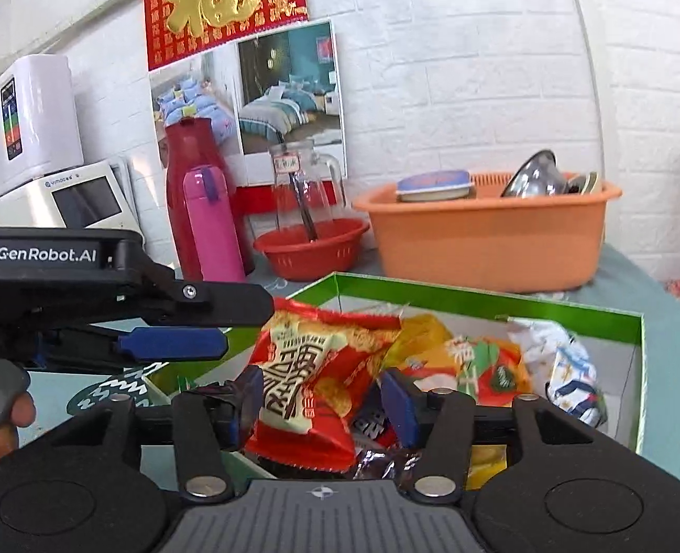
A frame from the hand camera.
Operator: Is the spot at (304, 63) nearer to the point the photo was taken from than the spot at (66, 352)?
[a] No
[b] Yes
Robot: [a]
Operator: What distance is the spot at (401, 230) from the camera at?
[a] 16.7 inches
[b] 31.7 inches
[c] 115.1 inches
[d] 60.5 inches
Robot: [a]
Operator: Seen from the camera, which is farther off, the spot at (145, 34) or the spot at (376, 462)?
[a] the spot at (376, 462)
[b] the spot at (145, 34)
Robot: [b]
